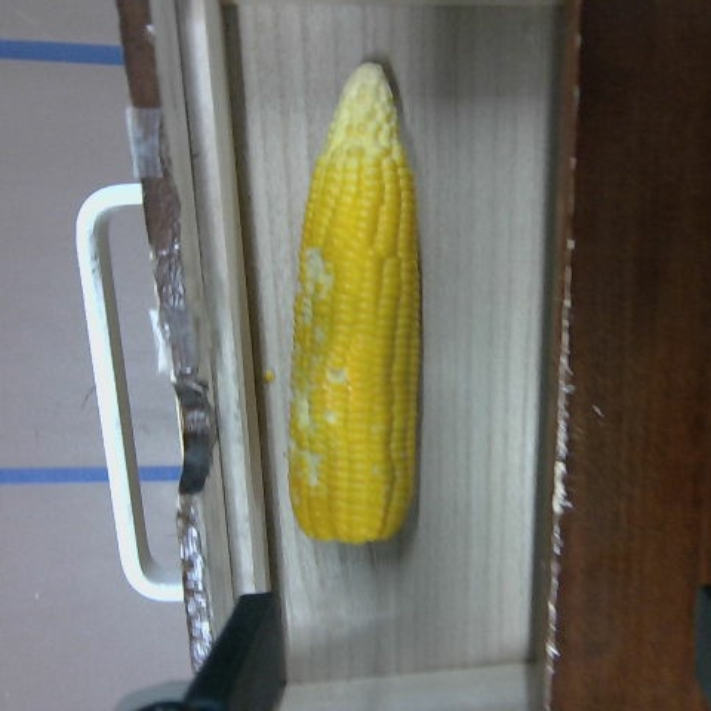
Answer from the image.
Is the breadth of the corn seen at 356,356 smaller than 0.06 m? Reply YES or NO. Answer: YES
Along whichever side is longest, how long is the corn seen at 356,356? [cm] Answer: I'd guess 17.3 cm.
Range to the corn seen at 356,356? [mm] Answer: Around 240 mm.
